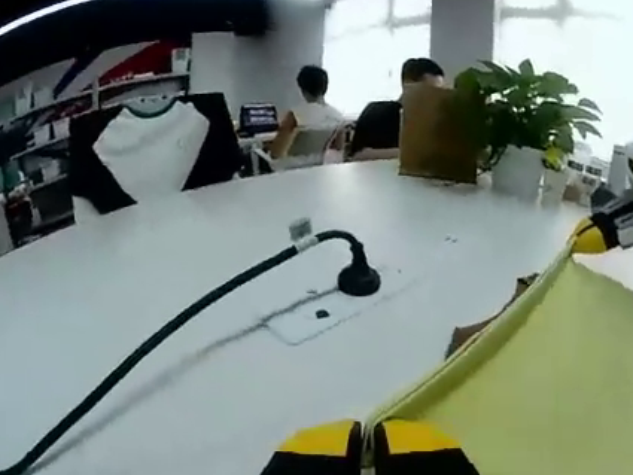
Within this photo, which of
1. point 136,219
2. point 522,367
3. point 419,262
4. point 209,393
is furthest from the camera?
point 136,219

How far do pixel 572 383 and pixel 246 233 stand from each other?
389mm

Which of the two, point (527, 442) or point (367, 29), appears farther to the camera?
point (367, 29)

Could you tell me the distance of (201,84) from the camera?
415.3 cm

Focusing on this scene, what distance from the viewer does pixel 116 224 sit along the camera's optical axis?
20.17 inches

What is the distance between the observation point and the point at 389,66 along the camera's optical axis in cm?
293.7

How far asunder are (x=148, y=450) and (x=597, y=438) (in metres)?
0.24

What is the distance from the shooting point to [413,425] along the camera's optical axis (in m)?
0.09

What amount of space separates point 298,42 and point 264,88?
1.00 m

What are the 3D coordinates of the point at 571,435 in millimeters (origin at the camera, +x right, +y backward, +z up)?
(123, -92, -95)

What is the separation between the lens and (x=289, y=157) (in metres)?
2.28

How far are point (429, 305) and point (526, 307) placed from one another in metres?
0.08

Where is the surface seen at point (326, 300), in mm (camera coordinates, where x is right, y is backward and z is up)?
(8, -254, -51)

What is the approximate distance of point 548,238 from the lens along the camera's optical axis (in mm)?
390

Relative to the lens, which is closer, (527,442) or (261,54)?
(527,442)

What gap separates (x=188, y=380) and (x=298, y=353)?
77 mm

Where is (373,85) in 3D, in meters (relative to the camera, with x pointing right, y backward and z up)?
(0.561, -3.193, 1.723)

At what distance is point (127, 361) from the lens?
147 mm

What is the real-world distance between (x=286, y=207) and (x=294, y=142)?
71.11 inches

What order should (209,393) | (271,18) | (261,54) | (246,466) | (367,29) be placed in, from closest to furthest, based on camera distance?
(246,466)
(209,393)
(367,29)
(271,18)
(261,54)

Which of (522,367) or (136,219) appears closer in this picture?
(522,367)

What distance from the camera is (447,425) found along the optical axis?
112mm

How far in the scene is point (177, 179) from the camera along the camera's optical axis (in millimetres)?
736
